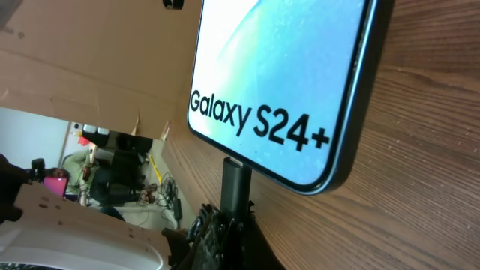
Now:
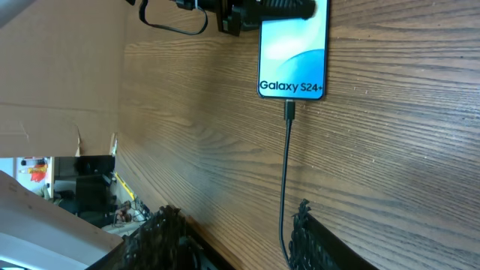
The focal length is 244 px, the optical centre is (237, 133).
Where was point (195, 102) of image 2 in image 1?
hidden
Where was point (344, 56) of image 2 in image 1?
[453, 106]
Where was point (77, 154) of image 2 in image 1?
[133, 133]
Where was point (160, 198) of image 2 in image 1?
[202, 195]
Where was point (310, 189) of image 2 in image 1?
[378, 234]
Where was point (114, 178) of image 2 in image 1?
[147, 159]
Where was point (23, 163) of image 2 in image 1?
[76, 126]
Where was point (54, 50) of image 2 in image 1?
[137, 36]
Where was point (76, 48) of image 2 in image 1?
[155, 37]
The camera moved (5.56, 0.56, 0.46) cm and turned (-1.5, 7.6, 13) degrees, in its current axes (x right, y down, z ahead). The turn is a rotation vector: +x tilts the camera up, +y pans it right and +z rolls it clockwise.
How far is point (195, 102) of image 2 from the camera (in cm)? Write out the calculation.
In image 1: hidden, so can't triangulate
Depth by eye ≈ 47.9 cm
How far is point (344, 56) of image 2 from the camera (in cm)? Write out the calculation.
In image 1: (453, 106)
Lens distortion: small
With the camera's turn undone = (453, 106) rotated by (1.5, -7.6, -13) degrees = (391, 62)
Shift in x = 391 - 344 = 47 px
Pixels from centre = 391 - 237 = 154 px
Depth = (focal length × move right - pixels from centre × move ahead) / shift = (244 × 5.56 - 154 × 0.46) / 47 = (1356.64 - 70.84) / 47 = 1285.8 / 47 = 27.4 cm
